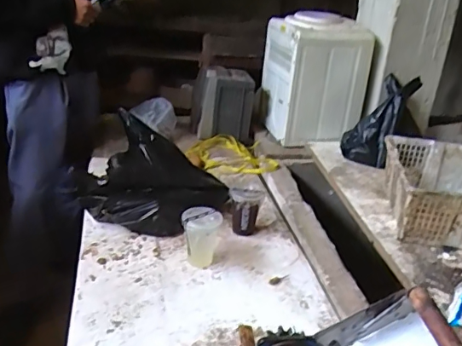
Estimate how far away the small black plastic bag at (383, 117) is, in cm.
162.6
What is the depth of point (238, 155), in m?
1.684
